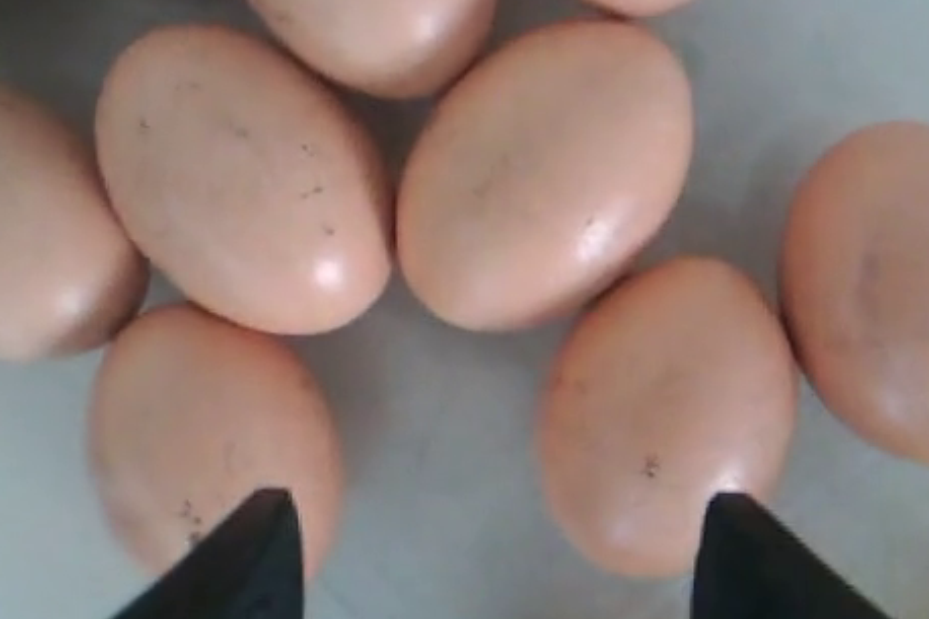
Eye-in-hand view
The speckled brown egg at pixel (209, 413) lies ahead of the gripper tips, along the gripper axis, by 5 cm.
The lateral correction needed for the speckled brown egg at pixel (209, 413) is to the left.
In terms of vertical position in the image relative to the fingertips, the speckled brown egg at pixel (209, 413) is further up.
